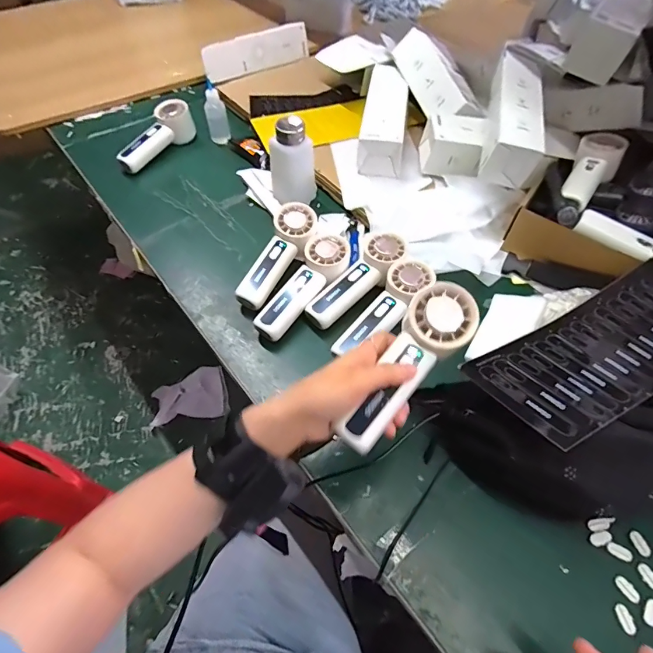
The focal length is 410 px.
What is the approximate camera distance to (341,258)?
517 mm

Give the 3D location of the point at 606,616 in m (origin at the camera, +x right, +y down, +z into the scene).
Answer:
(0.235, 0.244, 0.342)

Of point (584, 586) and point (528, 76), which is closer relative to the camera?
point (584, 586)

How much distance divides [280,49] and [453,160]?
51.9 cm

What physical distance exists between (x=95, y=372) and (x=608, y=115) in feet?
4.55

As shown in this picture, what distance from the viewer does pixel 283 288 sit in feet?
1.66

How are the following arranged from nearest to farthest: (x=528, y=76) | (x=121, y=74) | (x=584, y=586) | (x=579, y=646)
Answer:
(x=579, y=646) → (x=584, y=586) → (x=528, y=76) → (x=121, y=74)

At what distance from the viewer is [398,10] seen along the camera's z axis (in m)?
1.04

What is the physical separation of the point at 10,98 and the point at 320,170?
67.5cm

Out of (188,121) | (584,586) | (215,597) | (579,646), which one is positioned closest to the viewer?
(579,646)

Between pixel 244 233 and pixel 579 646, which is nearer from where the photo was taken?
pixel 579 646

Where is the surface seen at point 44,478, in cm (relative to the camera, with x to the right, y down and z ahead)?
(-54.0, 29.1, 78.3)

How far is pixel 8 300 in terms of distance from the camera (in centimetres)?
142.3

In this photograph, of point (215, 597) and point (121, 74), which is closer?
point (215, 597)

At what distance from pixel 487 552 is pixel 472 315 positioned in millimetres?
221

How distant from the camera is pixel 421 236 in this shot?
0.60 meters

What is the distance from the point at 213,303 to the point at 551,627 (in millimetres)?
482

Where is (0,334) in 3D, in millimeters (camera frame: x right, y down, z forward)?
(-1056, 26, 1327)

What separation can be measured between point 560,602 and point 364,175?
1.899 ft

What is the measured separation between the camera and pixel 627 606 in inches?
13.58

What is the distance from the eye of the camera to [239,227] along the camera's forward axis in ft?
2.05

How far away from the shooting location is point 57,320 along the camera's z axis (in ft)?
4.54

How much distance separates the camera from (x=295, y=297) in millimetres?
498
